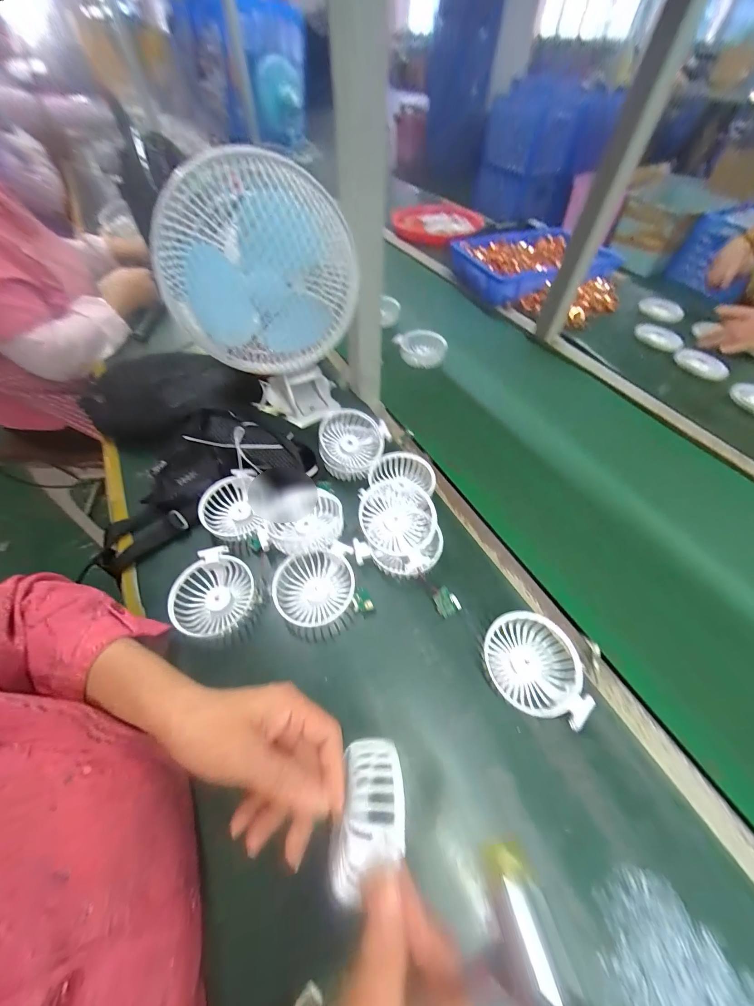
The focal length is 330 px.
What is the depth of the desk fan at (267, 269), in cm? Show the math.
Endpoints: (288, 158), (290, 422)
Real span ≈ 35.4 cm
Span in the image = √((290 - 288)² + (422 - 158)²) = 264 px
Depth = focal length · real span / span in the image = 330 · 35.4 / 264 = 44.2 cm
